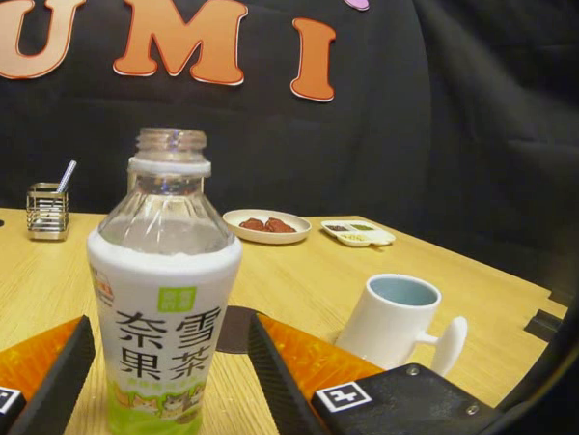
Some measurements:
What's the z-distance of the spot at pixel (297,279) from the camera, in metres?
0.469 m
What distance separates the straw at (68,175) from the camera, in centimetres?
44.7 cm
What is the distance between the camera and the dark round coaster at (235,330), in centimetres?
33.0 cm
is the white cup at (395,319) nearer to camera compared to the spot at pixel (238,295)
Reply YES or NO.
YES
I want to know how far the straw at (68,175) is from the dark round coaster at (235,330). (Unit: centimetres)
41.5 cm
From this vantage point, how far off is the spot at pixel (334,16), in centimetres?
83.0 cm
